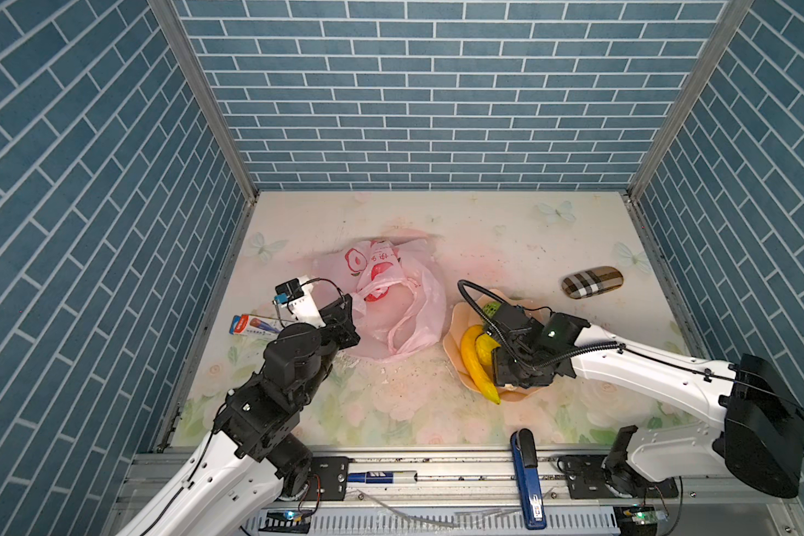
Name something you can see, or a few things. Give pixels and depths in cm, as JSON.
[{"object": "blue stapler", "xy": [523, 440], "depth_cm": 76.4}, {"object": "pen refill box", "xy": [239, 323], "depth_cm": 94.1}]
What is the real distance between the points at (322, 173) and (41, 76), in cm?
68.1
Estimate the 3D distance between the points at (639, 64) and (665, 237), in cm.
48.0
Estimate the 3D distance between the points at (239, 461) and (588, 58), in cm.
102.2
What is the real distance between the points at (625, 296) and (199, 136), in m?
1.146
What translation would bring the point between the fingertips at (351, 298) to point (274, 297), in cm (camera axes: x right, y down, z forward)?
-9.2, -2.4, -12.7
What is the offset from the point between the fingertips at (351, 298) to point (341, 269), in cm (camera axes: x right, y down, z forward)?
-5.5, -3.4, 17.6
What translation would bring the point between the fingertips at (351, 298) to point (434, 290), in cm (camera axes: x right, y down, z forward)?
15.6, 0.6, 13.0
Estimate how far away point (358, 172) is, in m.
1.220
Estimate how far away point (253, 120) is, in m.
1.077
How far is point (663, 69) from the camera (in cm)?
97.5
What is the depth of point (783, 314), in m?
0.754
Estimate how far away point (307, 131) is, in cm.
110.0
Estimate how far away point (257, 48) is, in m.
0.931
